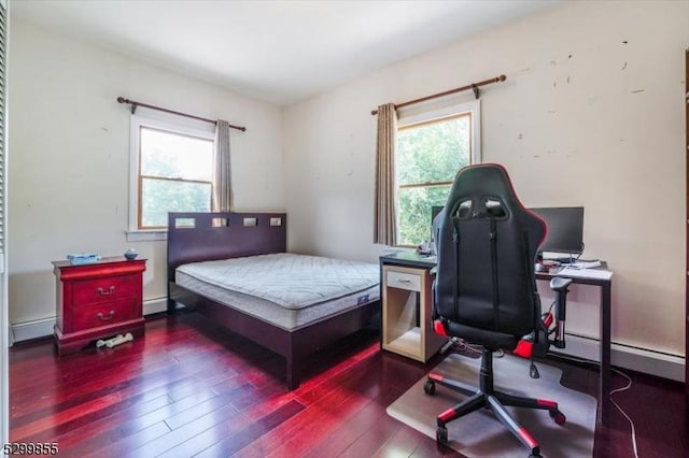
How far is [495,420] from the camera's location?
1564mm

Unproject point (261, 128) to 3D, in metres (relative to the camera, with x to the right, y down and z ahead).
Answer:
(-1.12, -1.35, 4.16)

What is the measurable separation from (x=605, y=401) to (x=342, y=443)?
1301 millimetres

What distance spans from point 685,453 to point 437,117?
2603 millimetres

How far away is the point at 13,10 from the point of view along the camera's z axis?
2363mm

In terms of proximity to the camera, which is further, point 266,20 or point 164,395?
point 266,20

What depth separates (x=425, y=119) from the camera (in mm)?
2957

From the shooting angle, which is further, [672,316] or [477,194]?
[672,316]

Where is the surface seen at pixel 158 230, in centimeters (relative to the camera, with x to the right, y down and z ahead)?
(-194, 2, 324)

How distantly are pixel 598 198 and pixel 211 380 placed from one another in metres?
2.85

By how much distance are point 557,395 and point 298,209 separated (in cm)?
329

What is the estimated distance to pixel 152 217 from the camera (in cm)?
325

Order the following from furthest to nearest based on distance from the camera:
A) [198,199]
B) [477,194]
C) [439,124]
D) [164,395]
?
[198,199] → [439,124] → [164,395] → [477,194]

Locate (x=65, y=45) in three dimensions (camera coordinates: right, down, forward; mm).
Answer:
(-2419, -1589, 2689)

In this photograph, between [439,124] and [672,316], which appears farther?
[439,124]

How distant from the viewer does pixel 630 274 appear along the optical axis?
6.73 feet

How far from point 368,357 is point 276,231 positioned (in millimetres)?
2356

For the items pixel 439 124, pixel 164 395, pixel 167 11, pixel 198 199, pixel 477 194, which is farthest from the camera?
pixel 198 199

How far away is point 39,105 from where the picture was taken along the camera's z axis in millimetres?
2566

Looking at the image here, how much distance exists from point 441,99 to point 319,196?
1.81 m

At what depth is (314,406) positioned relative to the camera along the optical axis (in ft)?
5.52

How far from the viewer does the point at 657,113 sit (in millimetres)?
1950

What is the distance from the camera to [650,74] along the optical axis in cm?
197
